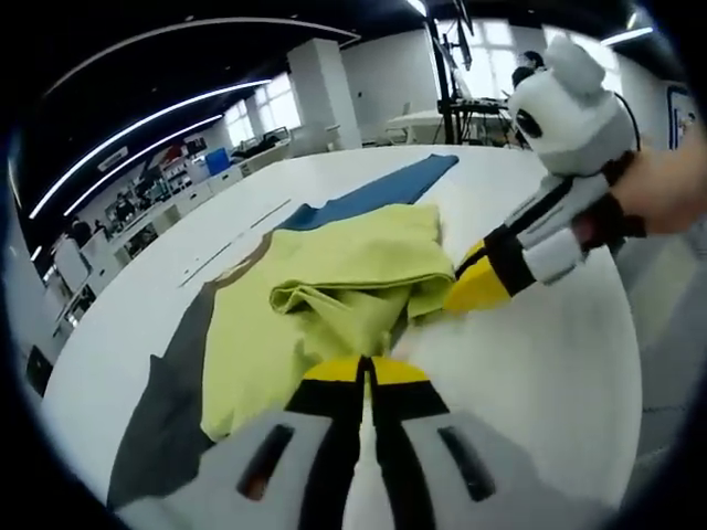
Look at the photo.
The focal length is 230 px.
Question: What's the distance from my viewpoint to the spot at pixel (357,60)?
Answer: Roughly 355.5 cm.

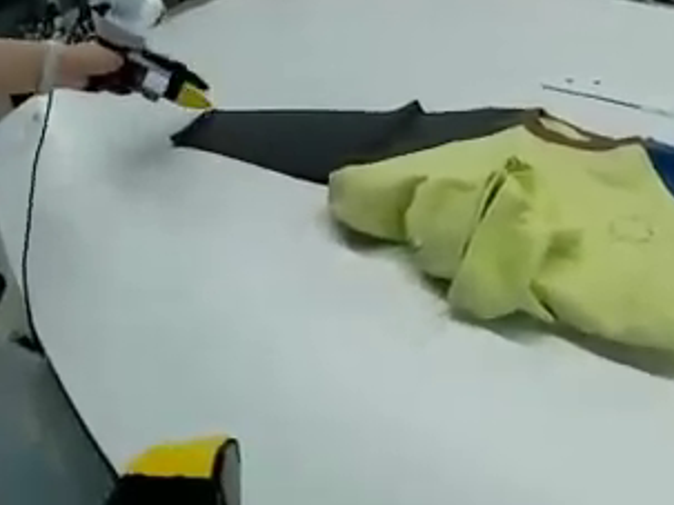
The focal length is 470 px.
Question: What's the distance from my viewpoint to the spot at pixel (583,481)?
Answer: Roughly 18.2 cm.

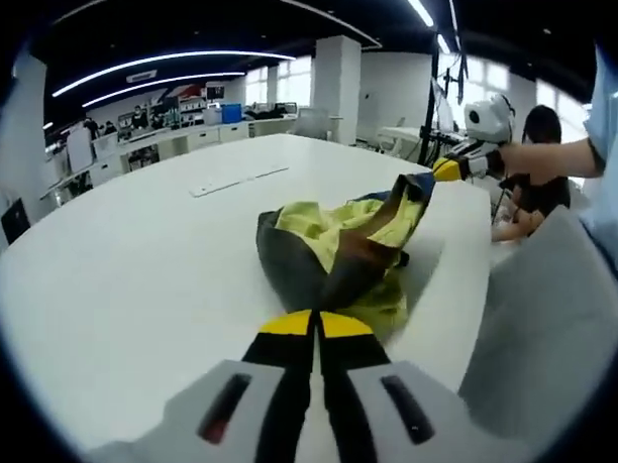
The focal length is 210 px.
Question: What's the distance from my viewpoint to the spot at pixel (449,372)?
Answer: Roughly 13.8 cm.

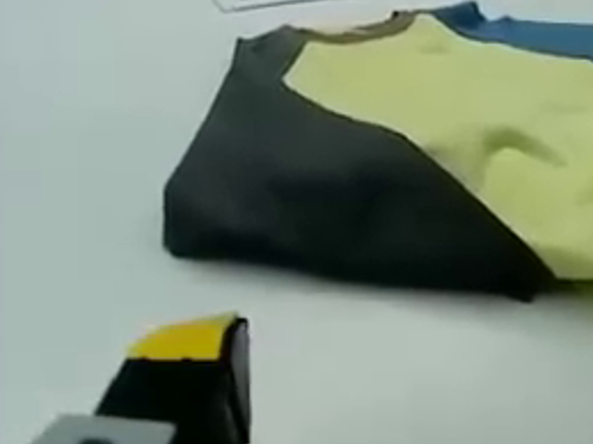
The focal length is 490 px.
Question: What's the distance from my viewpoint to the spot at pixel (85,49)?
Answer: Roughly 39.8 cm.

